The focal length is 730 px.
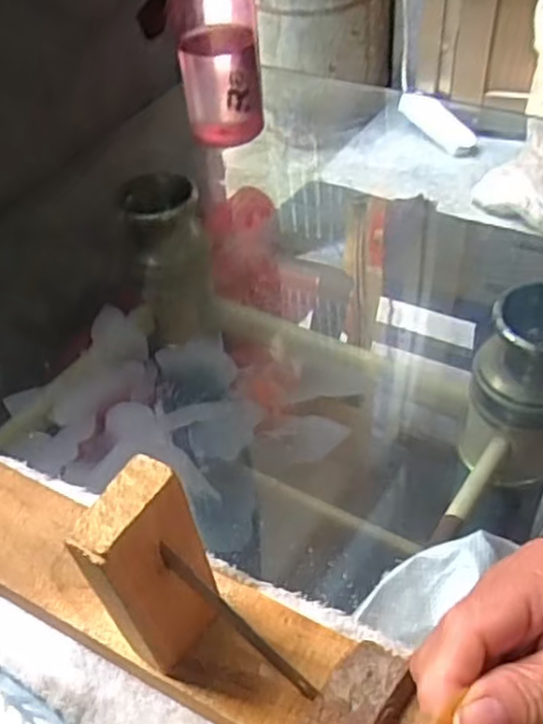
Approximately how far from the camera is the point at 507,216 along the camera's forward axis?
1.487 meters

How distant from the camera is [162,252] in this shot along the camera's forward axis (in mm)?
664

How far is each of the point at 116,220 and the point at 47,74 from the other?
128mm

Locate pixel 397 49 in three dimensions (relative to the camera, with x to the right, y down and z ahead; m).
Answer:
(0.284, -0.673, 1.845)

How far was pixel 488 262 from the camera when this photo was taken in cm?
72.3

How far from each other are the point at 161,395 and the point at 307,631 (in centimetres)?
20.3

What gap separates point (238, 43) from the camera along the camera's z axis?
0.688m

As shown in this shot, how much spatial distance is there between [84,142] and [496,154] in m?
1.217

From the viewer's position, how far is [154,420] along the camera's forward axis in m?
0.449

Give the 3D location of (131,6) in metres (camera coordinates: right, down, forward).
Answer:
(-0.123, -0.296, 0.718)

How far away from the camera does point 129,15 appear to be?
714 mm

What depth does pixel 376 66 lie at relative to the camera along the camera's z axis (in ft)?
5.921

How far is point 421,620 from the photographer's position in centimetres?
38.2

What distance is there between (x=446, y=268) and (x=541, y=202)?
2.580ft

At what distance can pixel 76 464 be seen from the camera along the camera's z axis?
1.400 feet

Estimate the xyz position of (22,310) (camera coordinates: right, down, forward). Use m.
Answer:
(-0.182, -0.031, 0.554)

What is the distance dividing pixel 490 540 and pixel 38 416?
0.932 feet
